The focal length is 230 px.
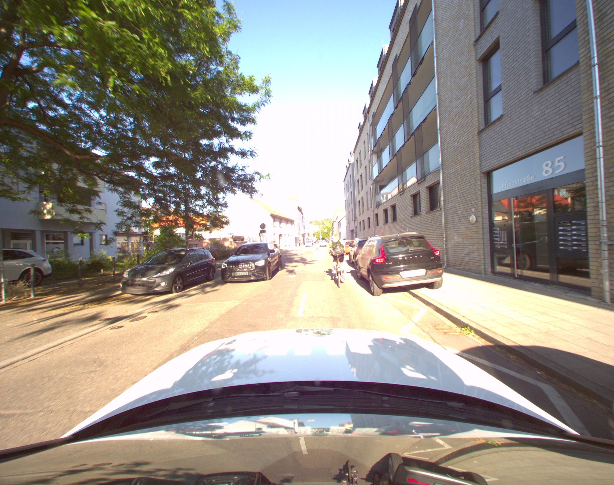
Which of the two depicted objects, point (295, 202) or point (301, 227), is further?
point (301, 227)

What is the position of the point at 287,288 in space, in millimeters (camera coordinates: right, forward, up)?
(-757, 7475, -1521)

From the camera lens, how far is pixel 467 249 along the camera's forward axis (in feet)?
27.3

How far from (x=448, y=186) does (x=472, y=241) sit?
2.54 metres

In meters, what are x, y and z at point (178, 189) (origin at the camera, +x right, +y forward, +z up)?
(-5.35, 9.23, 2.06)

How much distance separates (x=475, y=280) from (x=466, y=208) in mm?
2862

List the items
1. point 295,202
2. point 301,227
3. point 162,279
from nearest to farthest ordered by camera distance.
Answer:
point 162,279 < point 295,202 < point 301,227

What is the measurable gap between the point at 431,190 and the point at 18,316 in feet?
47.8

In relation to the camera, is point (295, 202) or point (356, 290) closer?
point (356, 290)

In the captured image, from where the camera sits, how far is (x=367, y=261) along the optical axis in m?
6.69

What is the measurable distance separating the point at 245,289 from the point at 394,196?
12.6 metres

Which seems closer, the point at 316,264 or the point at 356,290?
the point at 356,290

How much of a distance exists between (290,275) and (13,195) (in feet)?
40.0

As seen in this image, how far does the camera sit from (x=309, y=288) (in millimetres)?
7531

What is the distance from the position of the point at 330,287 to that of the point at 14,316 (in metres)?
7.95

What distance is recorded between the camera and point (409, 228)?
1377 cm

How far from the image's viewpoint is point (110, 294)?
24.3ft

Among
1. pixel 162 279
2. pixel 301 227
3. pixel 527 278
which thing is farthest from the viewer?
pixel 301 227

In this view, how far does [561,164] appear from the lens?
16.9 feet

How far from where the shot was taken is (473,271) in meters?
8.01

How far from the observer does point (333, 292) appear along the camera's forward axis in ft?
22.8

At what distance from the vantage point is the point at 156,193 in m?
12.3

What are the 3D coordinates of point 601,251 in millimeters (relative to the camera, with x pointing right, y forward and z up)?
(5333, 4224, -190)
